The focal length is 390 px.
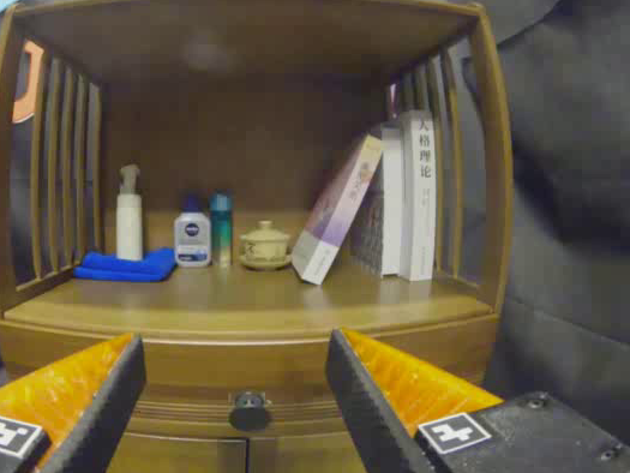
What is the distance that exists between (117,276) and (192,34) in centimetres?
42.8

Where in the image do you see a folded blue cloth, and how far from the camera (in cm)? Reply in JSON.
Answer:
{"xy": [125, 267], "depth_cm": 55.7}

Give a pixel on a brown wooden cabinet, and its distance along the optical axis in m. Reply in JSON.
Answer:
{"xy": [245, 323], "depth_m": 0.404}

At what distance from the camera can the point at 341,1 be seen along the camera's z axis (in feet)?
1.188

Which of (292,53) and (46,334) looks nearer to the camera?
(46,334)

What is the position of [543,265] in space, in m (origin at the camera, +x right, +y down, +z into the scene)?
(0.638, 0.117, 0.928)

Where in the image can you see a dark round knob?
(250, 411)

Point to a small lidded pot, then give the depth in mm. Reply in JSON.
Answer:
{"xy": [264, 245], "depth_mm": 701}

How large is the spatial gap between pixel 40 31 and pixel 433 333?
2.057 ft

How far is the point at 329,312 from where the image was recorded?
0.447 m

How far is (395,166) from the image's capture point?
594 millimetres

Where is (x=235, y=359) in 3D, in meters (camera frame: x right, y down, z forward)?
(-0.070, 0.137, 0.349)

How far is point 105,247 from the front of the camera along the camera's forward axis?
682 mm

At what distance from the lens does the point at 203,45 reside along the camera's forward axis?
1.543 ft

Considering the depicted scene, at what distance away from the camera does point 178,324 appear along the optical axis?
1.263 feet

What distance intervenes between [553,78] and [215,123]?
88.3cm

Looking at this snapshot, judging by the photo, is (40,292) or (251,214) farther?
(251,214)

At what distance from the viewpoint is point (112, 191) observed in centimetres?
70.0

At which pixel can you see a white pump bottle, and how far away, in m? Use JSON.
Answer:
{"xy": [129, 216], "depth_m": 0.649}

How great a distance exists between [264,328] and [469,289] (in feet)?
0.944

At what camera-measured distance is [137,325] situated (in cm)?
36.5

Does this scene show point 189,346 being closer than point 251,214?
Yes
